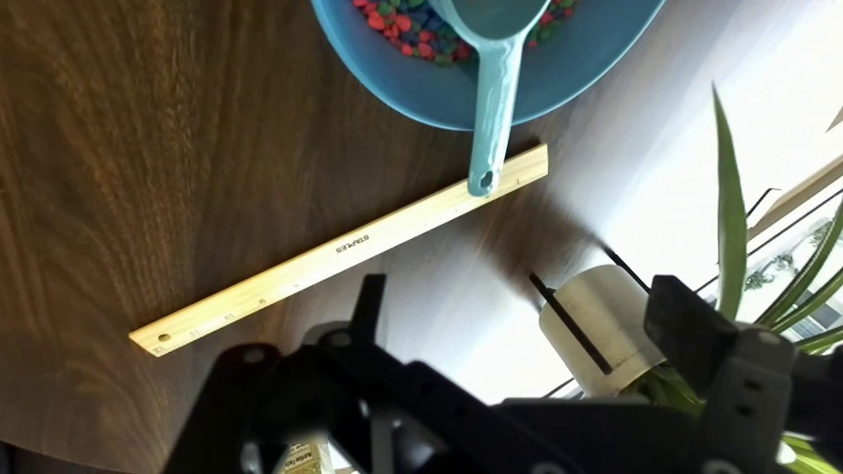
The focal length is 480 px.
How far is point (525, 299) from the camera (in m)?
0.481
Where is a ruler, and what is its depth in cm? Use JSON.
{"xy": [349, 247], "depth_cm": 33.8}
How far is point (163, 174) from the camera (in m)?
0.258
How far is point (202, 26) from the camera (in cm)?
22.0
